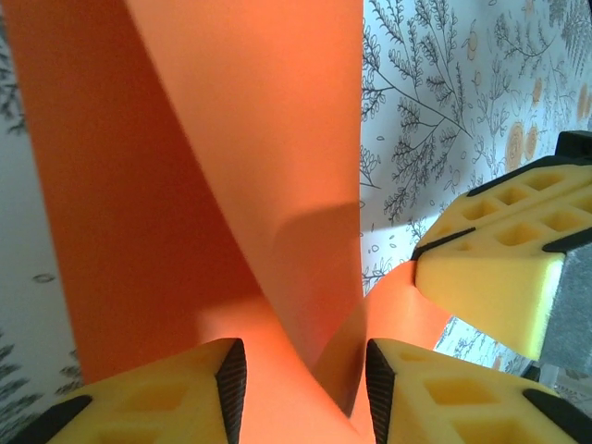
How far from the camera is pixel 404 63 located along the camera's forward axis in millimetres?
144

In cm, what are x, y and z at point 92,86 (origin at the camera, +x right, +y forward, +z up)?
(-4.1, 7.0, 2.7)

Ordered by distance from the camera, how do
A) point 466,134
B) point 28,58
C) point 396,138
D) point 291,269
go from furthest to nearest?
point 466,134
point 396,138
point 291,269
point 28,58

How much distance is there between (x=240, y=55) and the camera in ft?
0.301

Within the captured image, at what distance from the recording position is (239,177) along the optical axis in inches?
3.83

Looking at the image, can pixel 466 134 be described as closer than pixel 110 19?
No

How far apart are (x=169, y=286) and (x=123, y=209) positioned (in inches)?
0.88

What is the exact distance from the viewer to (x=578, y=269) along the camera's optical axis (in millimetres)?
91

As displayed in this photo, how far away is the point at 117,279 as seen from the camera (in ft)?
0.263

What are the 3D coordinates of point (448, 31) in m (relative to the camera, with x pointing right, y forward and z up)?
(0.068, 0.164, 0.087)

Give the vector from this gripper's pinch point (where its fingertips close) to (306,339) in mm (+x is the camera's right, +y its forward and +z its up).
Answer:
(1, 33, -7)

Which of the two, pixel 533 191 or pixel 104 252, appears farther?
pixel 533 191

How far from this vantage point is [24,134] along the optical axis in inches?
2.54

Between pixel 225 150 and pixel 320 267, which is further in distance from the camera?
pixel 320 267

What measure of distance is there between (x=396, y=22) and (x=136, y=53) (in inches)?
3.99

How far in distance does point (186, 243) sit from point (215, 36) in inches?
2.00

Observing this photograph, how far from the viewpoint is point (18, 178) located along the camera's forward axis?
0.213 ft

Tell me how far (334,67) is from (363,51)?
0.017m

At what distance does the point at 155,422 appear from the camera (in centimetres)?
5.8

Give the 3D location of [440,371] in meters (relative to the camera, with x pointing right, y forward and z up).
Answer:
(0.028, 0.071, -0.030)

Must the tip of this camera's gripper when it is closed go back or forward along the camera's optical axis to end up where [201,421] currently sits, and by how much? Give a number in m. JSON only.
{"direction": "back", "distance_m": 0.034}

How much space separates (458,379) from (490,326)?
43 mm

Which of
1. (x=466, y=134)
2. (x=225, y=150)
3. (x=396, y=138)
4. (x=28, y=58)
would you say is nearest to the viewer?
(x=28, y=58)

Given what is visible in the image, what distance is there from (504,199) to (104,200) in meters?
0.125

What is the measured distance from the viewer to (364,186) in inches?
5.46

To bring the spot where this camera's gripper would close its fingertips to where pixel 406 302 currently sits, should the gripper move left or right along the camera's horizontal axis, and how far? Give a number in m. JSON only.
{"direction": "right", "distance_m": 0.035}

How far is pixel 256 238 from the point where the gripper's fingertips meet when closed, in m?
0.035
